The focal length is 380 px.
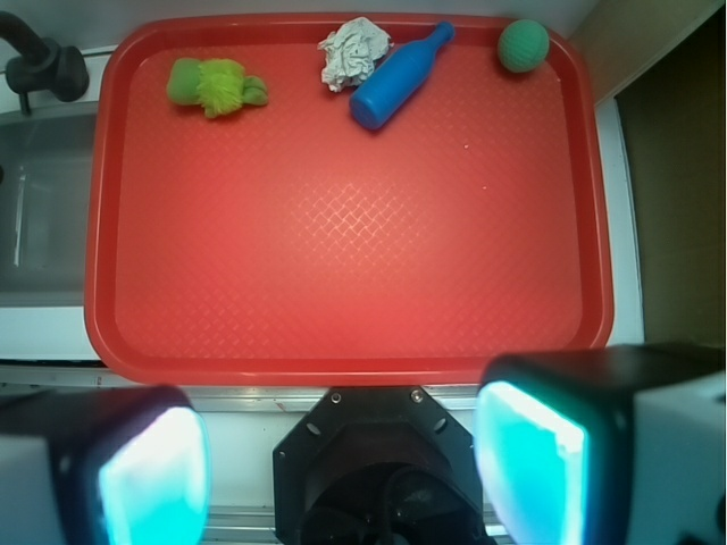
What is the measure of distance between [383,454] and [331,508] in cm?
3.9

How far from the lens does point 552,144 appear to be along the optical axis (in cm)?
30.4

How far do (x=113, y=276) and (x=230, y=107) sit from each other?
161mm

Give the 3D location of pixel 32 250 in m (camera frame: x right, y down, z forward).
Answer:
(-0.260, -0.023, 0.292)

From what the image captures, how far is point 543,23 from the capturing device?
29.6cm

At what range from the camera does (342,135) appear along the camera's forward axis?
0.300m

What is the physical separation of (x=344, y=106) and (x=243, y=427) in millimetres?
266

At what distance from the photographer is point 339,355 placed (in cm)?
28.5

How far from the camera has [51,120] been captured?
0.991ft

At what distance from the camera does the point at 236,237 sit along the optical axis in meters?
0.292

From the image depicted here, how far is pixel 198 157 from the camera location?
0.297 m

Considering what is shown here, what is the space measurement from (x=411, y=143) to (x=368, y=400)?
202mm

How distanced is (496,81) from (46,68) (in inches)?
14.57

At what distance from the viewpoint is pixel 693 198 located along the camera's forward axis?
0.799 feet

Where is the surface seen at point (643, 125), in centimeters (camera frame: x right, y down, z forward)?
(24.6, -12.6, 28.7)

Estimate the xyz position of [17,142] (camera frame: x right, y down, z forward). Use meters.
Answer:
(-0.288, -0.119, 0.300)

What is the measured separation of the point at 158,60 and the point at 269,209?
16.5cm

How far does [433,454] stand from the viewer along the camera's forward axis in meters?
0.226
